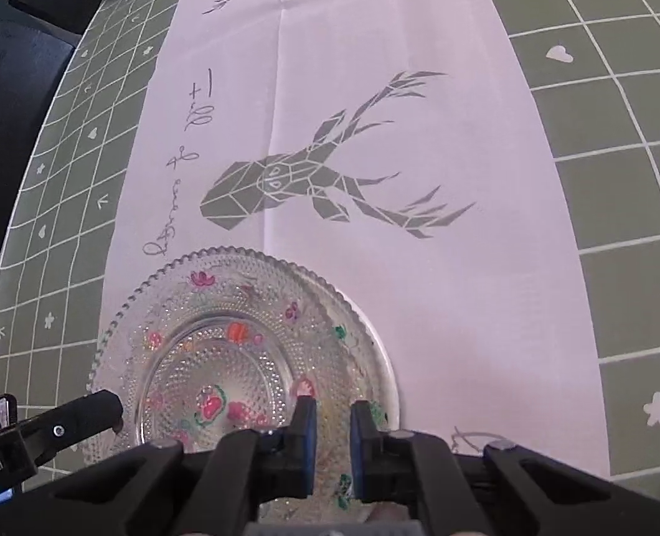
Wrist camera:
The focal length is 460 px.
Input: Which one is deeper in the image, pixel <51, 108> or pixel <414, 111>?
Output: pixel <51, 108>
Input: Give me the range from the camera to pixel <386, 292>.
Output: 8.5 inches
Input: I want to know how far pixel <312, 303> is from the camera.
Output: 7.1 inches
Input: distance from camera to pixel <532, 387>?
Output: 6.8 inches
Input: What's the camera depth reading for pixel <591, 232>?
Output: 7.2 inches
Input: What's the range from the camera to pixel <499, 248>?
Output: 7.9 inches
